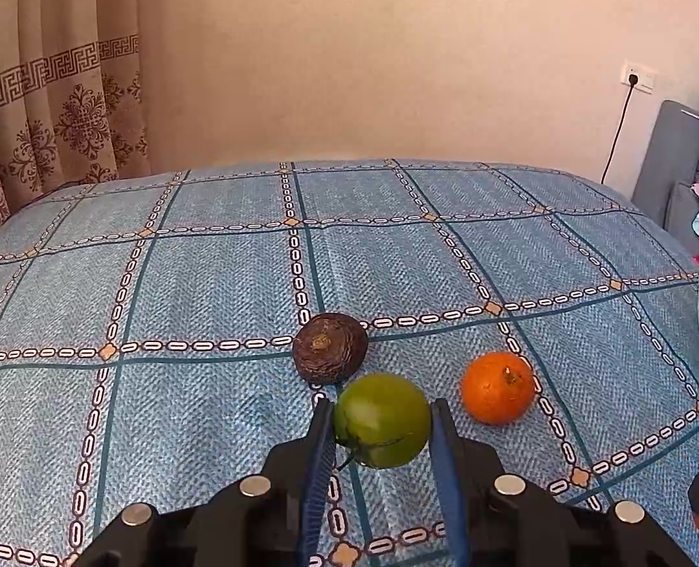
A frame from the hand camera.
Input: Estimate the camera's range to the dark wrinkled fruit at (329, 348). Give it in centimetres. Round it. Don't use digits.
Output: Twenty-one centimetres.
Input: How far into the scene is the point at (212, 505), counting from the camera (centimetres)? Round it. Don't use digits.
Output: Seven centimetres.
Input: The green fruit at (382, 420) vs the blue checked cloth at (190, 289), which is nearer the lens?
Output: The green fruit.
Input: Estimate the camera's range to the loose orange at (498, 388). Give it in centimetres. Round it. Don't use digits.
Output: Eighteen centimetres.
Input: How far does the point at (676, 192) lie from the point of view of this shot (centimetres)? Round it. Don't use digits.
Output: One hundred seven centimetres.
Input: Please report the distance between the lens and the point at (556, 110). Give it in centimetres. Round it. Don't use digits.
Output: One hundred seven centimetres.
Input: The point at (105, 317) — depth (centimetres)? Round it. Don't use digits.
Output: Twenty-three centimetres.
